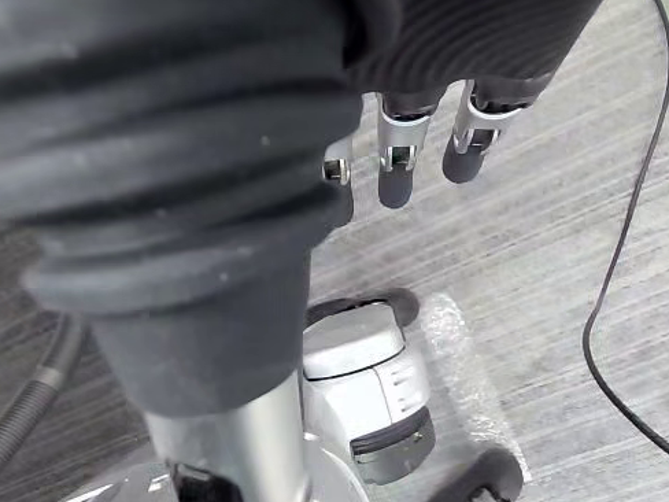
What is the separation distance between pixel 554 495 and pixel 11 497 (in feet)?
2.978

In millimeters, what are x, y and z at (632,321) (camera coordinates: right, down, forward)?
(417, 101, 622)

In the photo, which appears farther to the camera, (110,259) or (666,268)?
(666,268)

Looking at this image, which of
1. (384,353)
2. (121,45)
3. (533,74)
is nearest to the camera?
(121,45)

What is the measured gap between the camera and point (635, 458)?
0.626 m

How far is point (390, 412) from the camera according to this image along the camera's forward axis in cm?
26.4

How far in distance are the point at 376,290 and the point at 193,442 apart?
59.2 cm

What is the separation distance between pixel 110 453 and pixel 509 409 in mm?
652

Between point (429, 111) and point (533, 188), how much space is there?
546 millimetres

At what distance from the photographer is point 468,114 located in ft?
0.490

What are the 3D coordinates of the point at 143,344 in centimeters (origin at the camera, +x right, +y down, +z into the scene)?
(-2.4, 1.2, 4.9)

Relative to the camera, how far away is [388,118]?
6.11 inches

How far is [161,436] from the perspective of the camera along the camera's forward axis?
56 millimetres

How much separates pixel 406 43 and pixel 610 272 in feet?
2.214

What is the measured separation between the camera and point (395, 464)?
0.276 metres

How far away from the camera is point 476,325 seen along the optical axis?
635mm

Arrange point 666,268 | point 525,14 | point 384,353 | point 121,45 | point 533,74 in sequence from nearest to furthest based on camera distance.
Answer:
point 121,45 < point 525,14 < point 533,74 < point 384,353 < point 666,268

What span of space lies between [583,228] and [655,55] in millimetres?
258

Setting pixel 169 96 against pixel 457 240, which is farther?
pixel 457 240

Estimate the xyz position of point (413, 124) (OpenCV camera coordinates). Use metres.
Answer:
(0.029, -0.047, 0.162)

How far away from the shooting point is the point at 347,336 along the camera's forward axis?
10.81 inches

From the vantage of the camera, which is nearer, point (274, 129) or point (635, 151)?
point (274, 129)

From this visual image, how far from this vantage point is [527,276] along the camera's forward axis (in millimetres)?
635
